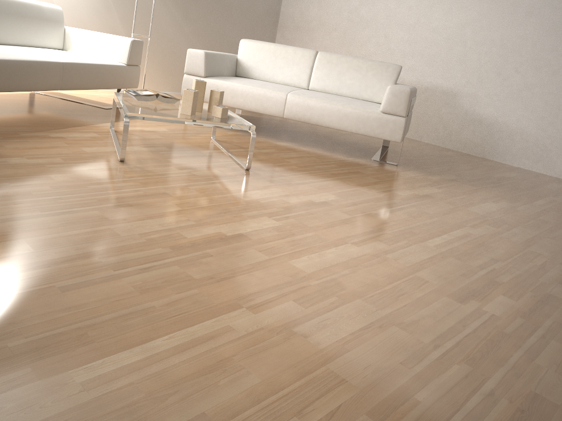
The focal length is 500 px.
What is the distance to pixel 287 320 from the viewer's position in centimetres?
135

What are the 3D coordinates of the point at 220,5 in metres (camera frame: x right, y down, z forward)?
(-0.72, -2.40, 5.60)

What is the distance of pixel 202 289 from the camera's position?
1.42 meters

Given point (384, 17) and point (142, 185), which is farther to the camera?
point (384, 17)

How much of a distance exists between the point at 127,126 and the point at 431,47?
3722 mm

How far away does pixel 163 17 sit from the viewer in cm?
512

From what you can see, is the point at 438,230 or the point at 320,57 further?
the point at 320,57

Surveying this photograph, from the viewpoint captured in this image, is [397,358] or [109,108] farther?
[109,108]

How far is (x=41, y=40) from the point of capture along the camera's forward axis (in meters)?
3.61

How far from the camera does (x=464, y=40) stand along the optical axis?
4789 millimetres

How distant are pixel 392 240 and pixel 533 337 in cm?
68

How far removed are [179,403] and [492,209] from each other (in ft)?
7.78

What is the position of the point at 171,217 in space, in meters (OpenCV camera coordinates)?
(-0.41, 0.02, 1.89)

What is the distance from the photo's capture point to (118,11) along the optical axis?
187 inches

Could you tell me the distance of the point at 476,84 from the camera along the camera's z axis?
188 inches

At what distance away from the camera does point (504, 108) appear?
15.3ft

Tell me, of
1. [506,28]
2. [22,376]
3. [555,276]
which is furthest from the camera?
[506,28]

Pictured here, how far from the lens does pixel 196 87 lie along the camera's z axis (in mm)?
2792

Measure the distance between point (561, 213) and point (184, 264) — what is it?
254 cm

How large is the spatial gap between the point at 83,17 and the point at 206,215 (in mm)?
3526

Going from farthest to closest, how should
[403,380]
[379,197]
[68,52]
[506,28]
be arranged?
[506,28]
[68,52]
[379,197]
[403,380]

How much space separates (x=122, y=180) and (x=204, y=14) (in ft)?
12.8

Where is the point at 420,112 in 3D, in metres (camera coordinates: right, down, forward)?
(1.49, -1.03, 5.22)
